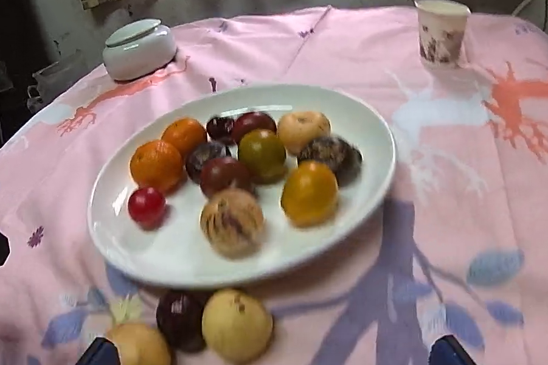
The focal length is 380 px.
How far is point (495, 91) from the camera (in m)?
0.35
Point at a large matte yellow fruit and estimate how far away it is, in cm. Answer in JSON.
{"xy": [145, 354], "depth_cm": 18.7}
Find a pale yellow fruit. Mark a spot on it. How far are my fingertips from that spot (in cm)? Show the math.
Where the fingertips would meet: at (280, 338), depth: about 12.9 cm
Pale yellow fruit: at (236, 324), depth: about 18.8 cm
Ahead = object depth - fingertip depth = 18.8 - 12.9 = 5.9 cm
Right of the fingertips: about -2.2 cm
Down from the fingertips: about 0.9 cm
Total distance = sqrt(ahead^2 + right^2 + down^2) = sqrt(5.9^2 + (-2.2)^2 + 0.9^2) = 6.4 cm
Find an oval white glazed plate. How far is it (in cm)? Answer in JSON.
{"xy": [175, 255], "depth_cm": 26.6}
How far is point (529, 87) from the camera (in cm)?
34.4
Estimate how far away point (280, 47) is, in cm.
54.1
